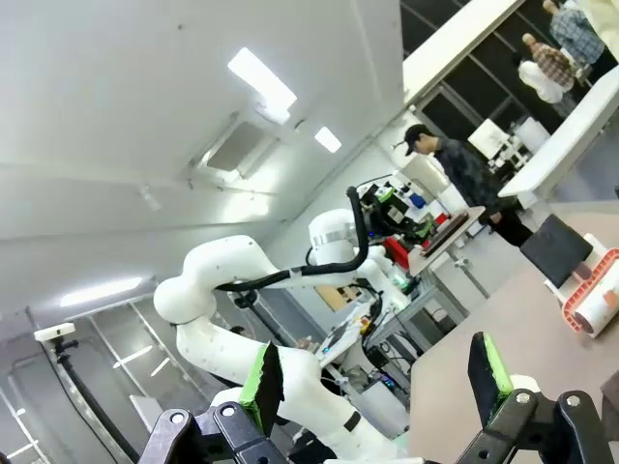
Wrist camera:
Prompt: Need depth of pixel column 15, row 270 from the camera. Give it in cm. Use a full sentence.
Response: The distance from the camera to pixel column 15, row 270 is 179.0 cm.

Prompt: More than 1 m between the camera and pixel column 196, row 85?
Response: yep

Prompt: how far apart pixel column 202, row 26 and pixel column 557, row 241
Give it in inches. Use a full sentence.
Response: The Euclidean distance from pixel column 202, row 26 to pixel column 557, row 241 measures 75.5 in.

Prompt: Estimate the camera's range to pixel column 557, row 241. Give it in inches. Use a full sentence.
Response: From the viewpoint of this photo, pixel column 557, row 241 is 15.9 in away.

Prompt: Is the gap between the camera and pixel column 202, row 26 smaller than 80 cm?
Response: nope

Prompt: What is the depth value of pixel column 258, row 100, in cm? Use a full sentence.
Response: Looking through the camera, pixel column 258, row 100 is about 263.4 cm away.

